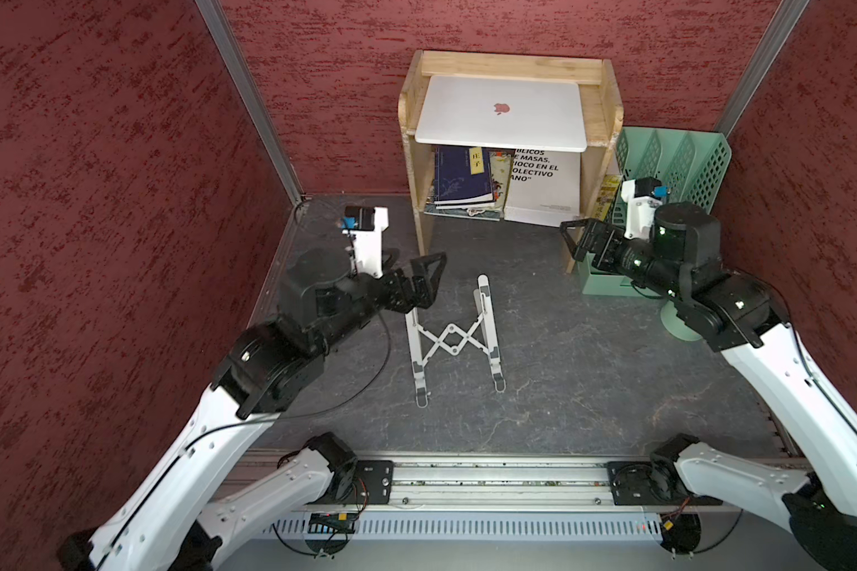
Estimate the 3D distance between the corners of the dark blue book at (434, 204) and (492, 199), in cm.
13.0
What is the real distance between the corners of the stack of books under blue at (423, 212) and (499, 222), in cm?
17.2
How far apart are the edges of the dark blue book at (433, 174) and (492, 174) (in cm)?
13.9
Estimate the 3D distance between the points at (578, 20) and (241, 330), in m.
1.068
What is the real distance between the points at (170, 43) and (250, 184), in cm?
35.5
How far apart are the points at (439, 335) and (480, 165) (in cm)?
40.0
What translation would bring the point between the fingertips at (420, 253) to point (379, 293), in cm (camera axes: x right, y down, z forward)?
-4.0, 4.7, -9.9
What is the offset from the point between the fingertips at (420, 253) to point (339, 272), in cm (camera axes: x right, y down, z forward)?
-6.0, 1.1, -19.5
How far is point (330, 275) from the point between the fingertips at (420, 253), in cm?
21.0
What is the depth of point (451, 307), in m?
0.997
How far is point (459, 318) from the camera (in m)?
0.981
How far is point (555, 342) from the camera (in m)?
0.947
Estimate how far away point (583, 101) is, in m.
0.804
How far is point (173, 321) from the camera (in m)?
0.756
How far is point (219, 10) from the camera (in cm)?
84.1
